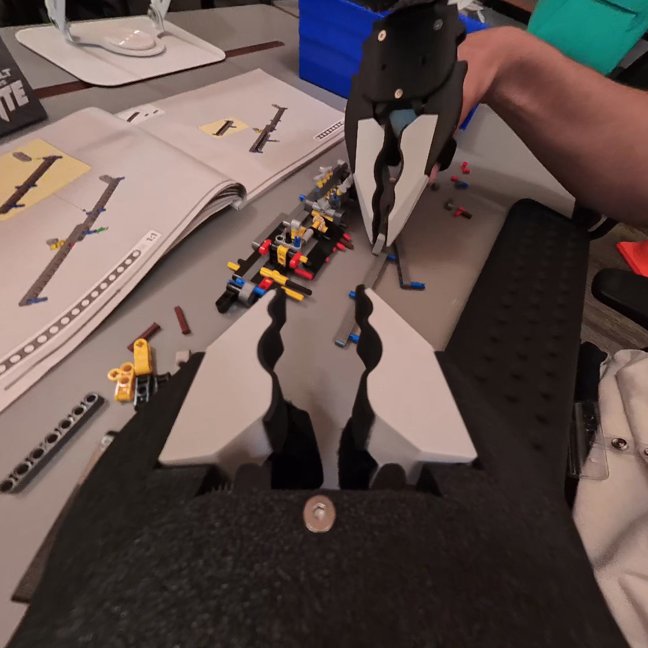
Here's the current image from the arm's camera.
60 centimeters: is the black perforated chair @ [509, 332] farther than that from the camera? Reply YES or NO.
NO
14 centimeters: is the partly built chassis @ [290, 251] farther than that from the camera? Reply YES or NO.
YES
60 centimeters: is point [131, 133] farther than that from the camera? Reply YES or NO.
NO
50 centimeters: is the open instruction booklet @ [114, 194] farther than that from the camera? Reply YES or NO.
NO
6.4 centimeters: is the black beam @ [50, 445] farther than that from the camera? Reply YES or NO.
YES
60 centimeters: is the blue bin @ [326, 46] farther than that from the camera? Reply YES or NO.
NO
